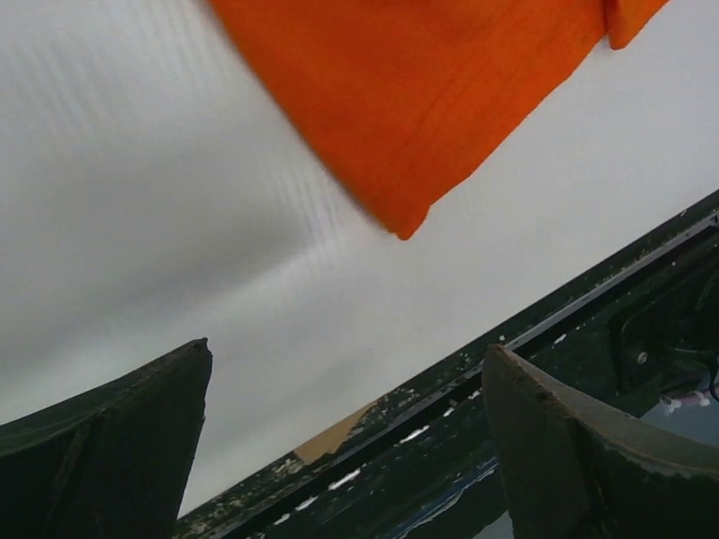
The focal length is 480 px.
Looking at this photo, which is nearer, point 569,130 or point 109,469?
point 109,469

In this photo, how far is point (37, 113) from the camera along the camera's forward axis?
0.145 metres

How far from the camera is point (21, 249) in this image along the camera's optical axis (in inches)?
6.07

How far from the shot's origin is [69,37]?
143mm

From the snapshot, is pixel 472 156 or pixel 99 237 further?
pixel 472 156

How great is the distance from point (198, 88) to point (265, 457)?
159 millimetres

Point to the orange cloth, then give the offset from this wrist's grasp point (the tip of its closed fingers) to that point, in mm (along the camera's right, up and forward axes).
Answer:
(417, 101), offset (27, 94, 47)

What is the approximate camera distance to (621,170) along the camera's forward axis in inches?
10.88

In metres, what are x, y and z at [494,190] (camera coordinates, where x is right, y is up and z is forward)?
(0.067, 0.039, 0.237)

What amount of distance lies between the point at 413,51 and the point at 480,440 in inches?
8.88

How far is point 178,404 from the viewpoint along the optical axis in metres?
0.122

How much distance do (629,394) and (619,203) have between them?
159 millimetres

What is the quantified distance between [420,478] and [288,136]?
0.208 meters

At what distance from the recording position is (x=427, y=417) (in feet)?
0.889

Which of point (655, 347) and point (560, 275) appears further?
point (655, 347)

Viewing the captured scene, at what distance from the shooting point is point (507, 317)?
0.270 metres

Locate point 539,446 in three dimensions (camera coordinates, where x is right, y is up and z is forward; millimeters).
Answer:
(38, -37, 98)

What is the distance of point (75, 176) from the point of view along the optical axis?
15.5 centimetres
